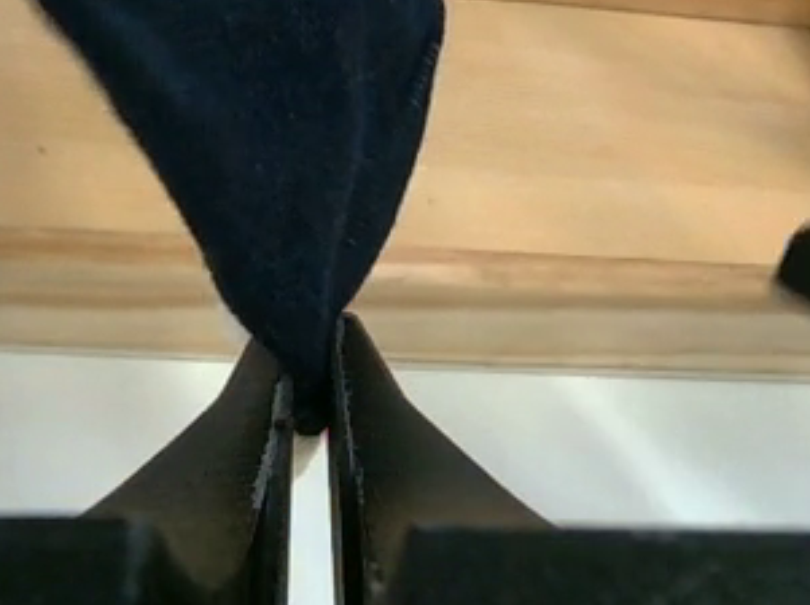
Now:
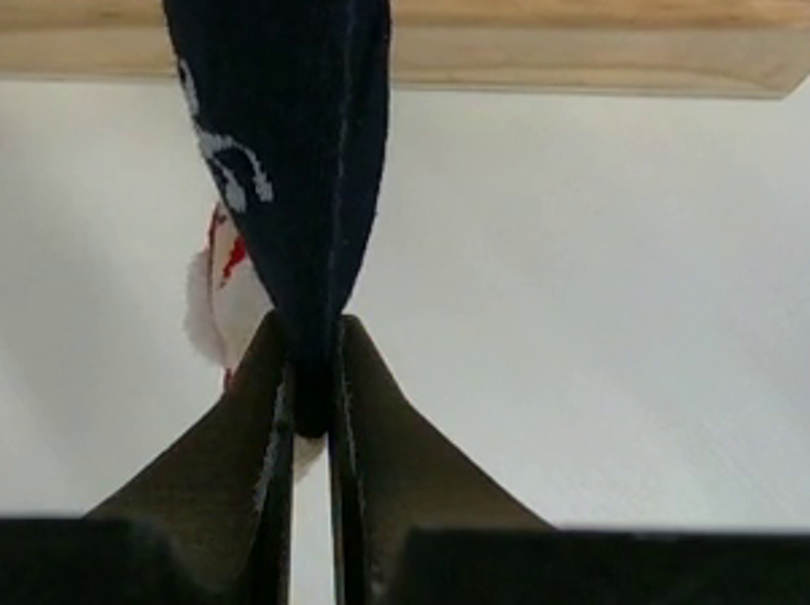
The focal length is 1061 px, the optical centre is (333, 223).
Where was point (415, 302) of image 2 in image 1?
out of view
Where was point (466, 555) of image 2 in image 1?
on the gripper
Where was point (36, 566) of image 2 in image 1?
on the gripper
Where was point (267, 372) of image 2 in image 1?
on the gripper
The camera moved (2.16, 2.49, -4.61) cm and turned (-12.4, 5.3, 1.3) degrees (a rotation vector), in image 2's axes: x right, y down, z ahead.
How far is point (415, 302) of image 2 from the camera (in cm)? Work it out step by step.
Same point in image 1: out of view, so can't triangulate
Depth by eye ≈ 40.0 cm
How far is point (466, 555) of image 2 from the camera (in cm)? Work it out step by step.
Same point in image 1: it moves with the camera, so can't triangulate
Depth by eye ≈ 3.7 cm
